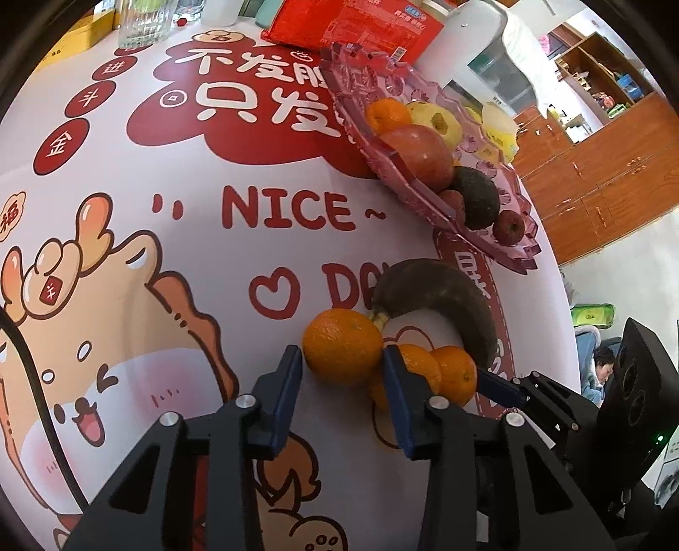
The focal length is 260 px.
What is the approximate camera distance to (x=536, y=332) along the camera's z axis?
11.58 inches

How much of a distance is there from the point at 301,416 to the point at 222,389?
44 millimetres

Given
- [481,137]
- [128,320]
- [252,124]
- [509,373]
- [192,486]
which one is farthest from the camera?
[481,137]

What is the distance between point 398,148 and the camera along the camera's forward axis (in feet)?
0.553

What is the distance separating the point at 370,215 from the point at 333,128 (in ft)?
0.328

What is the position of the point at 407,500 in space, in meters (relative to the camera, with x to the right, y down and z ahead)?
(0.048, 0.148, 0.132)

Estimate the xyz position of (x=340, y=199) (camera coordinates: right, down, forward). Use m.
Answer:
(0.002, -0.065, 0.185)

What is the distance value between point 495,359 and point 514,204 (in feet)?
0.581

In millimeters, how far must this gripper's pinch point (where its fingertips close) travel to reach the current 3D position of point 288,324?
31

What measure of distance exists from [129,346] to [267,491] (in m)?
0.100

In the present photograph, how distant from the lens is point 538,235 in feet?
1.466

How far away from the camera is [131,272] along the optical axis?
104 mm

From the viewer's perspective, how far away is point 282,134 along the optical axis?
0.181m

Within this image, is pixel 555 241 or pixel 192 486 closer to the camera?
pixel 192 486

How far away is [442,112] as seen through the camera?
8.32 inches

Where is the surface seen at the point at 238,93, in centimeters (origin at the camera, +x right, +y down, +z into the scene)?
(-9.0, -17.7, 17.5)

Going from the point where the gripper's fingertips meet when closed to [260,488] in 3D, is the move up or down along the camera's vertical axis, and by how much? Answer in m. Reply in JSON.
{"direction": "down", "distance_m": 0.068}

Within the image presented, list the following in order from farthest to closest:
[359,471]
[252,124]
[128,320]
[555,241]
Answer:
1. [555,241]
2. [252,124]
3. [359,471]
4. [128,320]

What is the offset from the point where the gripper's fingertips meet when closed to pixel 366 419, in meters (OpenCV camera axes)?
(0.017, 0.043, 0.009)

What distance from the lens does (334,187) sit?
0.186 meters

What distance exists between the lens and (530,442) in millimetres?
52

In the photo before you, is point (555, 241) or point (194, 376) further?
point (555, 241)

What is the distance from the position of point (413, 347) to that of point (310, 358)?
0.187 feet

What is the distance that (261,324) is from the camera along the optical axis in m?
0.131

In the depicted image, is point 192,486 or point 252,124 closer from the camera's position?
point 192,486

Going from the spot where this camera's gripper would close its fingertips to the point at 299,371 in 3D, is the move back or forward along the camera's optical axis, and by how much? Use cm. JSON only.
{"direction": "back", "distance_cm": 2.4}

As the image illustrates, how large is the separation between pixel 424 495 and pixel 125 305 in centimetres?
22.5
